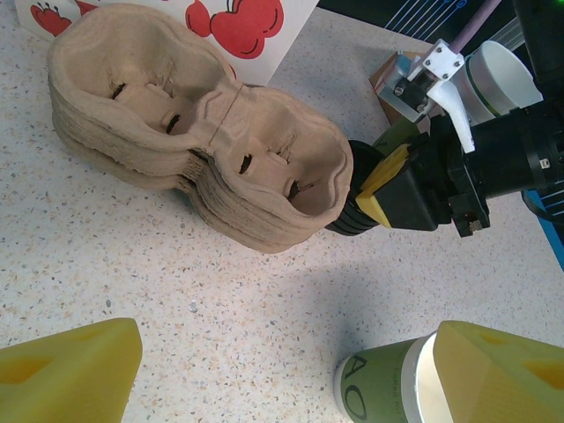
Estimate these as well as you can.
farther from viewpoint point x=337, y=306 vs point x=519, y=375: point x=337, y=306
depth of point x=300, y=57: 47.1 centimeters
depth reading for point x=555, y=229: 65.3 centimeters
point x=185, y=23 ↔ point x=337, y=306 distance: 28.6 centimeters
point x=185, y=23 observed depth: 25.6 centimeters
measured depth of point x=507, y=259: 52.6 centimeters
point x=560, y=194 camera distance: 65.0 centimeters
